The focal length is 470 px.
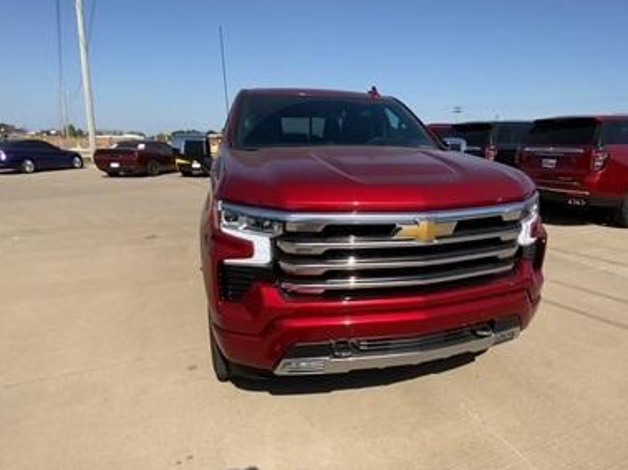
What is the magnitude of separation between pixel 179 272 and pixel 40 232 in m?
3.95

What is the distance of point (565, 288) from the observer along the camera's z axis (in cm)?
460

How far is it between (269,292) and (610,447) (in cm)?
194

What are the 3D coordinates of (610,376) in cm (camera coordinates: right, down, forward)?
(200, 95, 291)

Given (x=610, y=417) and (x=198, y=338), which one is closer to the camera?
(x=610, y=417)

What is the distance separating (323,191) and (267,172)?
0.41 metres

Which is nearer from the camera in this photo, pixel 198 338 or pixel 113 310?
pixel 198 338

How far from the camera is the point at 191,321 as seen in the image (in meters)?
4.09

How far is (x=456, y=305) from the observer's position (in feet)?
7.40

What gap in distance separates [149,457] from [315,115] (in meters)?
2.66

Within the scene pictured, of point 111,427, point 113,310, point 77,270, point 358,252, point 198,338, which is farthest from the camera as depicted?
point 77,270

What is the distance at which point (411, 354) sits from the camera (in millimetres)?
2203

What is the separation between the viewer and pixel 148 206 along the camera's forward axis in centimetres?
1118

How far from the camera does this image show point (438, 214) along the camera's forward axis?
7.16ft

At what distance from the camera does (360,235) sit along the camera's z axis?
2.14 meters

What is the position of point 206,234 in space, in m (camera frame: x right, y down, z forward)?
(-0.56, 0.00, 2.59)

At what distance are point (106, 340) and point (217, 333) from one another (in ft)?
6.16

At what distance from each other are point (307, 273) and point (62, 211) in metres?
10.0

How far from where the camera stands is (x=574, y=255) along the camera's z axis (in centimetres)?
588

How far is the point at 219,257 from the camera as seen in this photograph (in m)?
2.24

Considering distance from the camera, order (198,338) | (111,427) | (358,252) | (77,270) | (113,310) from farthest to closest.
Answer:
(77,270) > (113,310) > (198,338) > (111,427) > (358,252)

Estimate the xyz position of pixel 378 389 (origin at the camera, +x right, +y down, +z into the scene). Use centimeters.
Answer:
(41, 96, 284)

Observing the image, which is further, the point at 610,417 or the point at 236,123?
the point at 236,123
